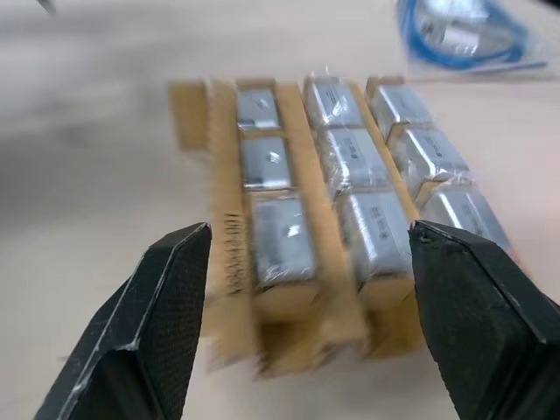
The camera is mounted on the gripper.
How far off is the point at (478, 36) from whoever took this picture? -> 31.5 centimeters.
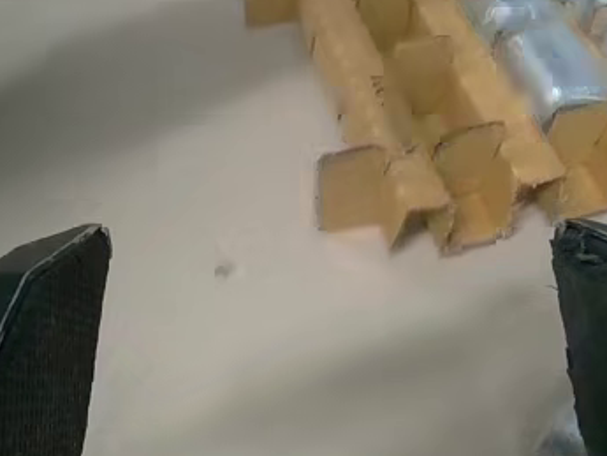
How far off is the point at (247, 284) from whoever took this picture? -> 26.3 centimeters.
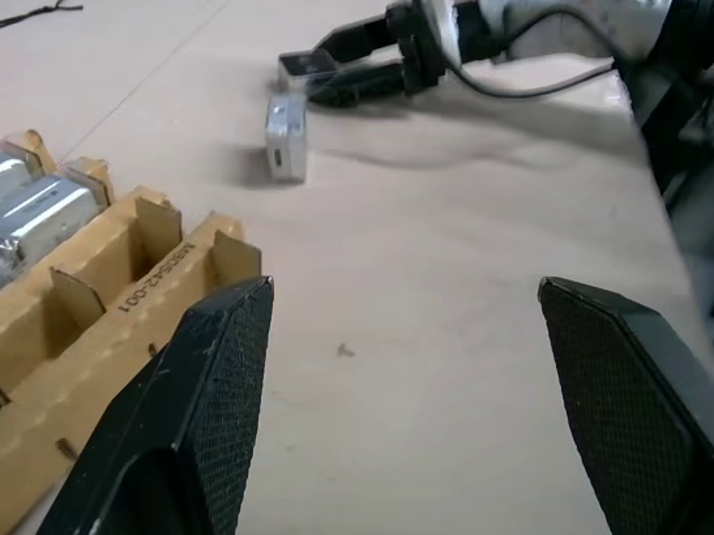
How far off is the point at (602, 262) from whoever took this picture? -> 28.7 centimeters.
